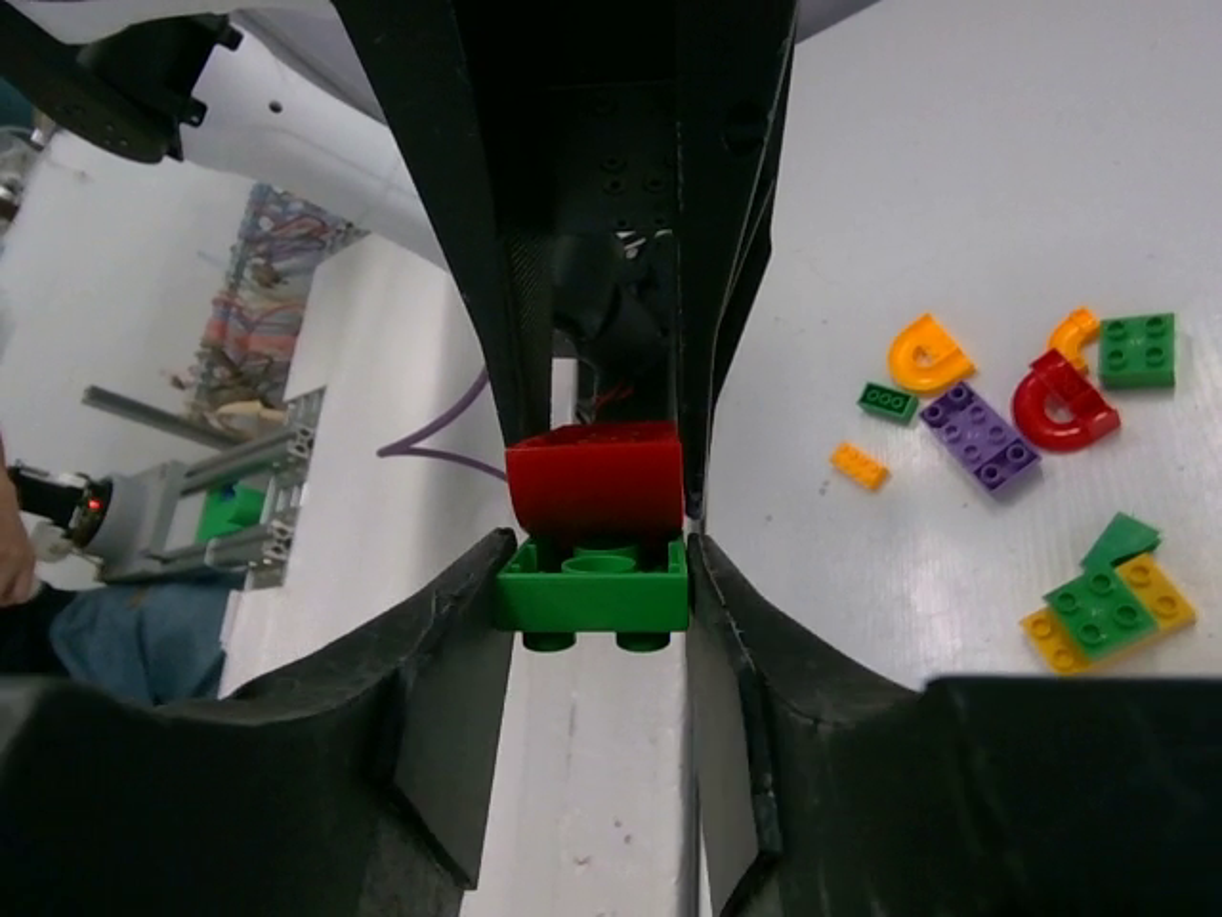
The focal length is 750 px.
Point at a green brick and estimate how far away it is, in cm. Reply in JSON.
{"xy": [1135, 344], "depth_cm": 37.0}
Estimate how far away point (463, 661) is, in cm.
9.9
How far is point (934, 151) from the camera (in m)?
0.500
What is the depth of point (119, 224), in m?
2.083
